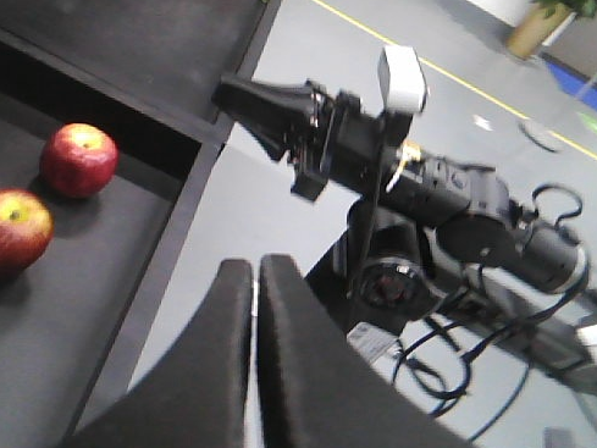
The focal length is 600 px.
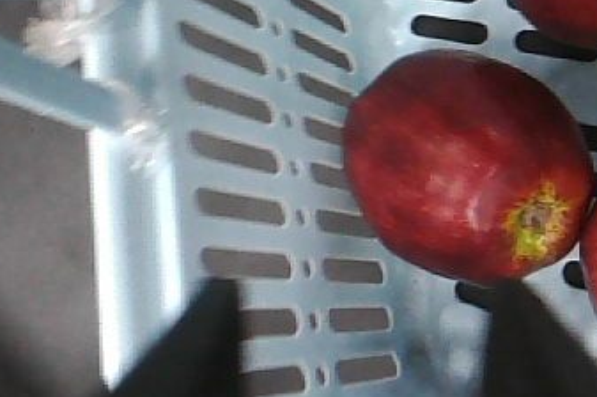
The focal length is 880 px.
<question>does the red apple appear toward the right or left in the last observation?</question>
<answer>Right</answer>
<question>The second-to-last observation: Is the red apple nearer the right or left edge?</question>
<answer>Left</answer>
